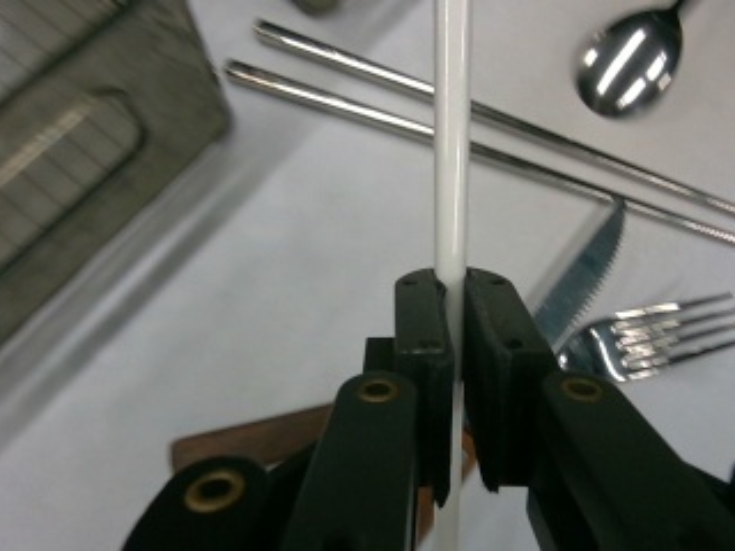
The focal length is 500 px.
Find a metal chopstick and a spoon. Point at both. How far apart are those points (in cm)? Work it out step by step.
Metal chopstick: pixel (274, 35), depth ≈ 20.7 cm
Spoon: pixel (630, 58), depth ≈ 21.1 cm
Offset in the image plane ≈ 15.0 cm
Depth offset = 21.1 - 20.7 = 0.4 cm
Distance = √(offset in the image plane² + depth offset²) = √(15.0² + 0.4²) = 15.0 cm
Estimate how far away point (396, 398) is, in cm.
6.9
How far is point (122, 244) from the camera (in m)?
0.18
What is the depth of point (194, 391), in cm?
17.3
